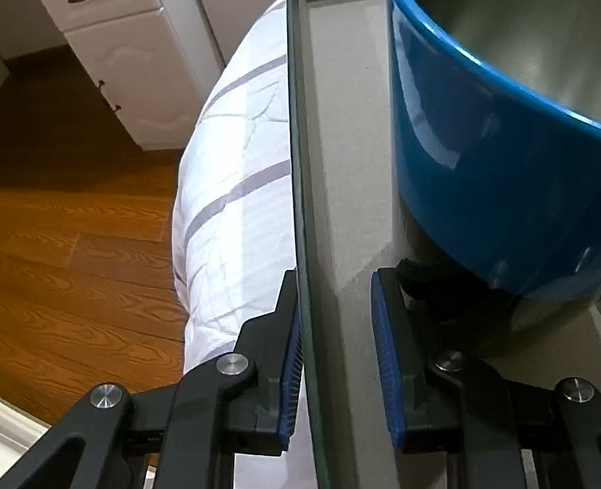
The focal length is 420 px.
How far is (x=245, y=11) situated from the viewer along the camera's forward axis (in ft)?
2.82

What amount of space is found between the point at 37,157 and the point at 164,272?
2.591 ft

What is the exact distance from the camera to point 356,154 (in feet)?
0.55

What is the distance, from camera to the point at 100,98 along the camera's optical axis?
1.35 meters

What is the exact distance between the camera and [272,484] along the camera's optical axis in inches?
4.96

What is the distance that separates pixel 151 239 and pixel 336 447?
3.273ft

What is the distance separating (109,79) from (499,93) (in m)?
1.08

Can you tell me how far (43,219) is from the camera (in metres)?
1.15

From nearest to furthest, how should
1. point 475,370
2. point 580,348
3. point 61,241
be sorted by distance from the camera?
point 475,370
point 580,348
point 61,241

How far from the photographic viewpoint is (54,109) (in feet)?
4.60

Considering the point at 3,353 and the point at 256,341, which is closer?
the point at 256,341

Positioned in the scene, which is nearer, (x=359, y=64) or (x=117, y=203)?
(x=359, y=64)

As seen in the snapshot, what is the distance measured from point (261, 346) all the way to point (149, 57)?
92.9 centimetres

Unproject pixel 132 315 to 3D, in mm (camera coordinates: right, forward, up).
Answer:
(-406, 952, -181)

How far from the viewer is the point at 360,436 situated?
12.2cm

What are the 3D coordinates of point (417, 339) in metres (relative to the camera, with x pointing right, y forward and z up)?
(0.025, 0.089, -0.022)

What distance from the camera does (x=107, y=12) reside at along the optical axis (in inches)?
28.44

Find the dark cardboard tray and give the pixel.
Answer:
[307, 162]
